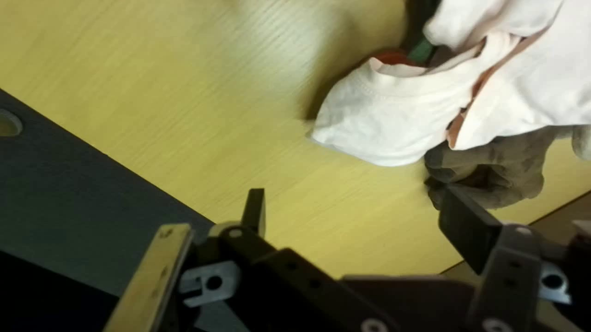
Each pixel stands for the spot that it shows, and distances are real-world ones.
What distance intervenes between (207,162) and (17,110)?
1.168 m

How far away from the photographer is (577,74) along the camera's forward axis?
26.4 cm

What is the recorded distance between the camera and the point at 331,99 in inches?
11.99

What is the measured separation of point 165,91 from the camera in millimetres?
326

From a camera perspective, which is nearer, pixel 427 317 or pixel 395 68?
pixel 427 317

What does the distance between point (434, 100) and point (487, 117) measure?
7.9 cm

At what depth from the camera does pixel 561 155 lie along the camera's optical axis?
0.440 meters

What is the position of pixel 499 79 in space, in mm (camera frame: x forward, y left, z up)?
(290, -174, 75)

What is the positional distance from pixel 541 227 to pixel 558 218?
2.6cm

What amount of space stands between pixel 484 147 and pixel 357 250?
243 mm

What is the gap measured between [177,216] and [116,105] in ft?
4.135

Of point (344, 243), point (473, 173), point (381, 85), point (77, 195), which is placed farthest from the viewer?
point (77, 195)

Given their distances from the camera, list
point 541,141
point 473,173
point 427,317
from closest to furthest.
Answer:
point 427,317 < point 541,141 < point 473,173

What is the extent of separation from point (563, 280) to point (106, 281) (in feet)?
6.695

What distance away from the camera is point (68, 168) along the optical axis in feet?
4.386

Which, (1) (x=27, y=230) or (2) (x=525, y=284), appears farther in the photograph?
(1) (x=27, y=230)

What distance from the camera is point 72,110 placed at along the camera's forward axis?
32.7cm

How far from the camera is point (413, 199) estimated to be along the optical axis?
46.1cm

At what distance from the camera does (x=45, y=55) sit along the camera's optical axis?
0.293 m

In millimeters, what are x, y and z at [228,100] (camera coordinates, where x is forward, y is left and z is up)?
(339, 68, 67)

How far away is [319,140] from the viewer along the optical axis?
0.325 metres

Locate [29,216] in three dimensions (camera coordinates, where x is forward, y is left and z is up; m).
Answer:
(1.451, 1.138, -0.208)
